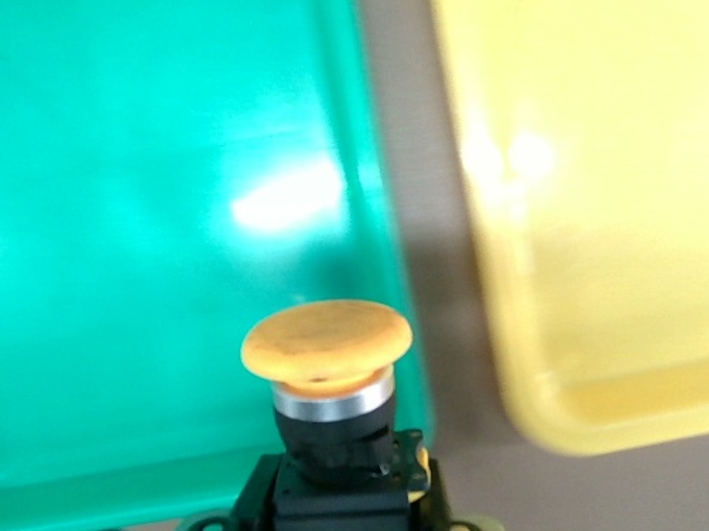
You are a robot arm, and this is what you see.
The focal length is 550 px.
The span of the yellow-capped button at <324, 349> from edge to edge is 3.9 cm.
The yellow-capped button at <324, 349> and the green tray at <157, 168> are 18.1 cm apart.
